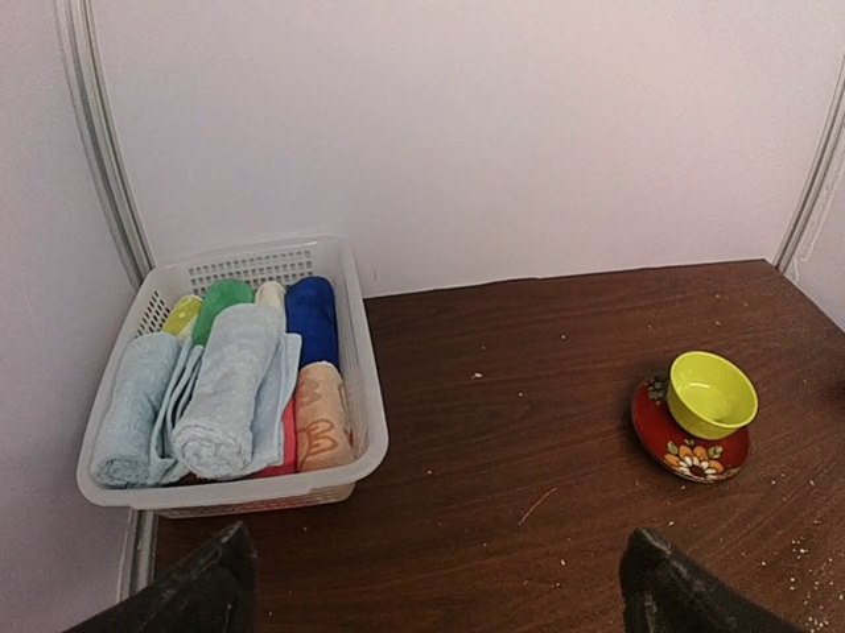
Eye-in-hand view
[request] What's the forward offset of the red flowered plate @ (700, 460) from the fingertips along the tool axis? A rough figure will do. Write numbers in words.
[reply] Twenty-six centimetres
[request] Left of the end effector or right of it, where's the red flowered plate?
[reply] Right
